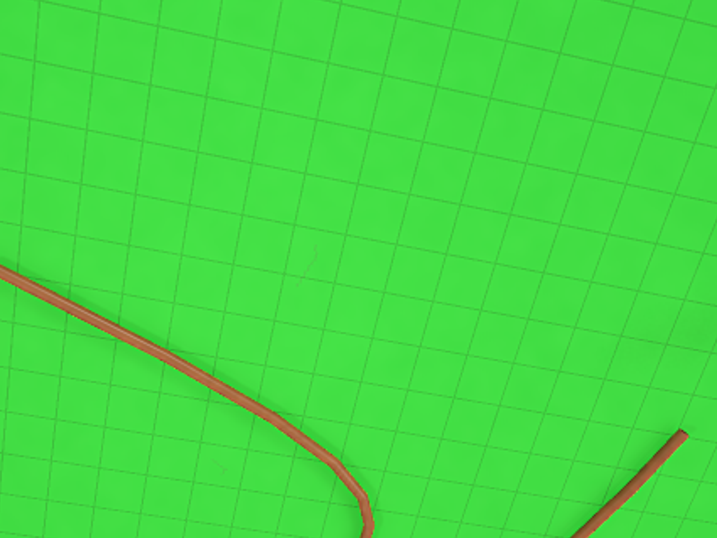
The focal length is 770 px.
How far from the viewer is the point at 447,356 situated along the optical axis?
0.195m

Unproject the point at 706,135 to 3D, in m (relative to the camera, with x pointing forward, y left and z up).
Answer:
(0.183, -0.079, 0.030)

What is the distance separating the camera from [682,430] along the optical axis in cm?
20.8

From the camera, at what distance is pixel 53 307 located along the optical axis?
0.180 m

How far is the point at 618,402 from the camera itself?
0.668ft

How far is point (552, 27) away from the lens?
17.2 cm

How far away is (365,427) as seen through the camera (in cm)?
19.9

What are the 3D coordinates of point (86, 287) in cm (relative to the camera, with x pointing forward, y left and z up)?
(17.9, 6.5, -0.4)

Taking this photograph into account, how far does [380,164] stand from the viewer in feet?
0.582

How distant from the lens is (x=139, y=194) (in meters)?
0.174

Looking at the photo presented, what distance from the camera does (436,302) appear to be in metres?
0.190
